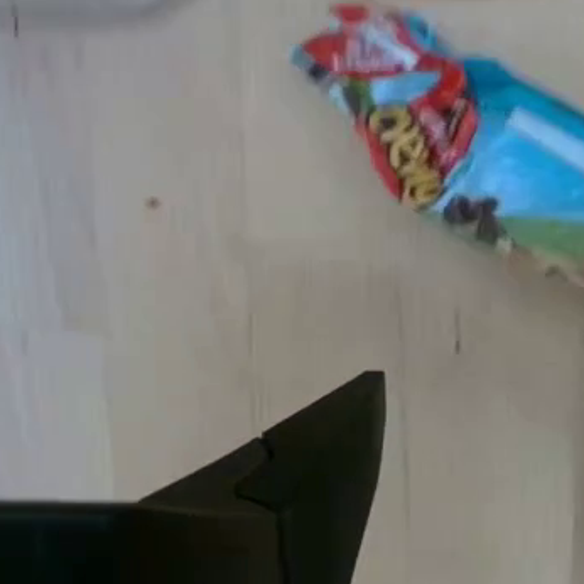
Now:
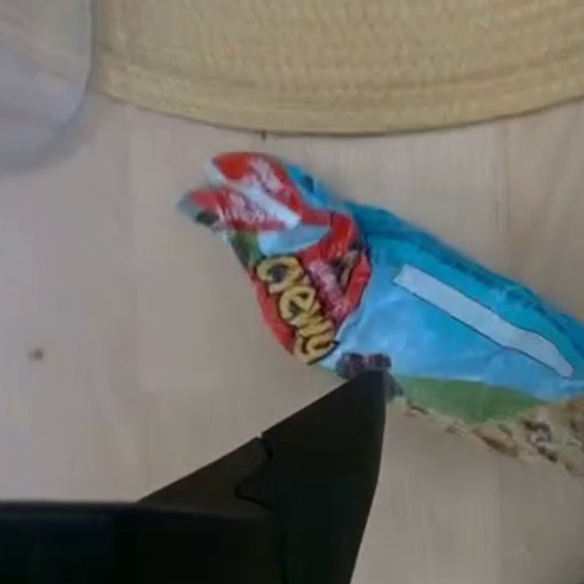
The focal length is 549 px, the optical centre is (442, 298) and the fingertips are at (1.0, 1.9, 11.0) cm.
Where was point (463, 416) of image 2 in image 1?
[567, 254]
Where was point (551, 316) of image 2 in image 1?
out of view
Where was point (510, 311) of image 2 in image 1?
out of view
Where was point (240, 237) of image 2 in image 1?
[353, 87]
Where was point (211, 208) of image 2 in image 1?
[326, 58]
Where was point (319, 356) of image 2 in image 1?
[427, 203]
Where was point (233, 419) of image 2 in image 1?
[334, 273]
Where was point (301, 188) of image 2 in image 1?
[414, 33]
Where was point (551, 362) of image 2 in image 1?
out of view
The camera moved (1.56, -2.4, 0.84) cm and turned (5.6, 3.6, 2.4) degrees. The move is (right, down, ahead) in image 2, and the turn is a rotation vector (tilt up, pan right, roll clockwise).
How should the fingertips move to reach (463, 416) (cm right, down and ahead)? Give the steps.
Same point in image 1: (567, 254)
Lens distortion: small
Without the rotation = (567, 254) rotated by (-5.6, -3.6, -2.4) degrees = (530, 304)
Parallax in y = 304 − 416 = -112 px
Pixels from centre = 304 − 298 = 6 px
Depth = (focal length × move down − pixels from centre × move ahead) / parallax = (549 × (-2.4) − 6 × 0.84) / (-112) = (-1317.6 − 5.04) / (-112) = -1322.64 / (-112) = 11.8 cm
Right of the camera = (x − centre x) × depth / focal length = (463 − 442) × 11.8 / 549 = 0.5 cm
Down from the camera = (y − centre y) × depth / focal length = (416 − 298) × 11.8 / 549 = 2.5 cm
From the fingertips = (right, down, depth) − fingertips = (0.5, 2.5, 11.8) − (1.0, 1.9, 11.0) = (-0.5, 0.6, 0.8) cm
If I closed now, would that point be between the fingertips? maybe
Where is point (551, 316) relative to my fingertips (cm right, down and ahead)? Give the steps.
Same point in image 1: out of view, so can't triangulate
Depth ≈ 12.2 cm
Right of the camera = (x − centre x) × depth / focal length = (551 − 442) × 12.2 / 549 = 2.4 cm
Down from the camera = (y − centre y) × depth / focal length = (316 − 298) × 12.2 / 549 = 0.4 cm
From the fingertips = (right, down, depth) − fingertips = (2.4, 0.4, 12.2) − (1.0, 1.9, 11.0) = (1.4, -1.5, 1.2) cm
If I closed now, would that point be between the fingertips? no
